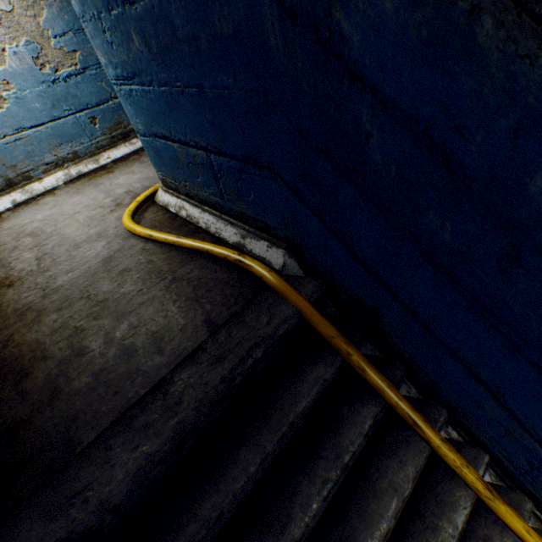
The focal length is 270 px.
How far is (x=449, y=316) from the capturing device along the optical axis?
1048 mm

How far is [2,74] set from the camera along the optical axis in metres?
2.70

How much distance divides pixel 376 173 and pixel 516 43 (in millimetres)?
409

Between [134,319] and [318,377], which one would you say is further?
[134,319]

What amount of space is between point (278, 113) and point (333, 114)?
248mm

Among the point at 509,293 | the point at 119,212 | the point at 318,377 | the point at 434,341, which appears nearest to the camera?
the point at 509,293

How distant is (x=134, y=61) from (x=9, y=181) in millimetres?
2668

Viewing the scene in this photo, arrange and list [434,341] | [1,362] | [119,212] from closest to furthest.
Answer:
1. [434,341]
2. [1,362]
3. [119,212]

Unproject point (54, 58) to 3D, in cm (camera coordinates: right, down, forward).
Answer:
(-232, -227, 290)

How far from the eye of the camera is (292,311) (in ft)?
4.63

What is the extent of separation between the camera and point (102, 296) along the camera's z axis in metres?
1.77

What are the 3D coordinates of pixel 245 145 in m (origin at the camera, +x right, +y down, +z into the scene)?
(-0.12, -0.59, 1.28)

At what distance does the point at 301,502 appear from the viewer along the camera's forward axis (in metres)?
1.15

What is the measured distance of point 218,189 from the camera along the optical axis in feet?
5.65

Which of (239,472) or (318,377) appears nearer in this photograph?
(239,472)

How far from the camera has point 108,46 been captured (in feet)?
5.21

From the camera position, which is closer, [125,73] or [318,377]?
[318,377]

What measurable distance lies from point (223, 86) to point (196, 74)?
0.18m

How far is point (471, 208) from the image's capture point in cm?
76

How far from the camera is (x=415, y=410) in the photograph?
135 cm

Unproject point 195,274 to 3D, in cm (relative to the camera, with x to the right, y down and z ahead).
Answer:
(-49, 2, 177)

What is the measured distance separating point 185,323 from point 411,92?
1.37 metres

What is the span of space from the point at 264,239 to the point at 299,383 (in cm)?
83
